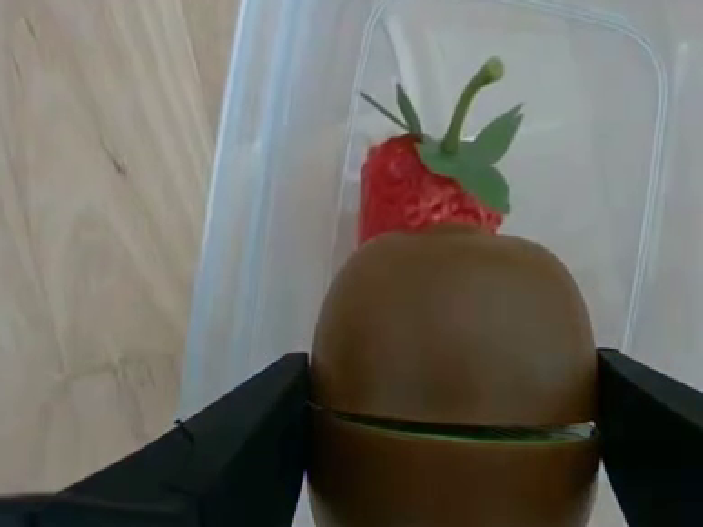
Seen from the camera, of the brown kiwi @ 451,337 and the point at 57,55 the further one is the point at 57,55.
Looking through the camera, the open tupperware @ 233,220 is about 0.147 meters away.
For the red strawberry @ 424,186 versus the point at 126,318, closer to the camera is the red strawberry @ 424,186.
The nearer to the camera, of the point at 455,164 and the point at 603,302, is the point at 455,164.
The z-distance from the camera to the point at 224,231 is 0.147 meters.
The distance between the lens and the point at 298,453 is 0.092 meters.
